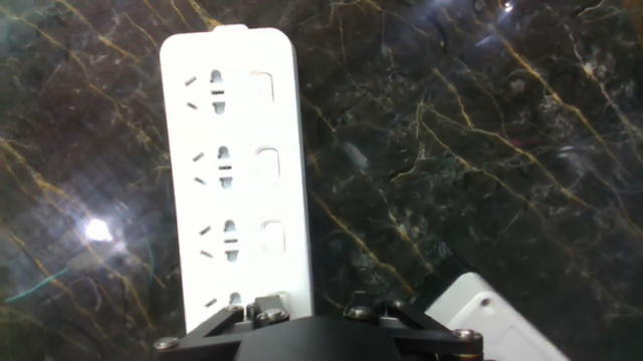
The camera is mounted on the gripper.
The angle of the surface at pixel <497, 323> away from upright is 87 degrees.
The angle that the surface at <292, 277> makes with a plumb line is 86 degrees.
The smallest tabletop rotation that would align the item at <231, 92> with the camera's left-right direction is 86 degrees.
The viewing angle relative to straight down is 6 degrees.
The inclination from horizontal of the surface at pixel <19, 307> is 0 degrees.
